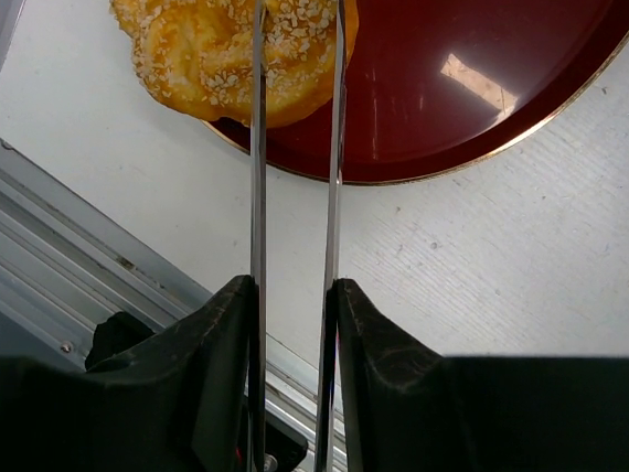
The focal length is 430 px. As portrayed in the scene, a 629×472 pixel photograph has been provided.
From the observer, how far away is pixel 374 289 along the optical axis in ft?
1.01

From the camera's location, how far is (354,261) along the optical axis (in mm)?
305

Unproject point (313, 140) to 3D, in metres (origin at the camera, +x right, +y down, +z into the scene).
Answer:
(0.000, -0.061, 0.280)

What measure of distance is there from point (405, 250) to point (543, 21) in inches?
6.11

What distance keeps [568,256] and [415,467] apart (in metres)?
0.27

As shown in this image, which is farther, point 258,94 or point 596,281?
point 596,281

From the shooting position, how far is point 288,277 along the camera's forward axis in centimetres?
31.7

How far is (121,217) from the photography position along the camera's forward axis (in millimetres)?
328

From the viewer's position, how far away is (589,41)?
23.4 centimetres

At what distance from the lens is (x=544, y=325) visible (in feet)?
0.96

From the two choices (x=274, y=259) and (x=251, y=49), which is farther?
(x=274, y=259)

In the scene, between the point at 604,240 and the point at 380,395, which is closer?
the point at 380,395

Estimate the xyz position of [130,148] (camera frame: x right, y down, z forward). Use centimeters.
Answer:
(-13.2, -6.3, 31.0)

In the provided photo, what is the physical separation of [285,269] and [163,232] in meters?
0.10

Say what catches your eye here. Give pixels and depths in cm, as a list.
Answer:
- plate (462, 93): 25.7 cm
- fake bread (203, 36): 20.8 cm

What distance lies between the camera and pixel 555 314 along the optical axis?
29.0cm

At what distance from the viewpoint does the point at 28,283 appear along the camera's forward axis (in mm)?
363

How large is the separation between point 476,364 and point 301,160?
0.809ft
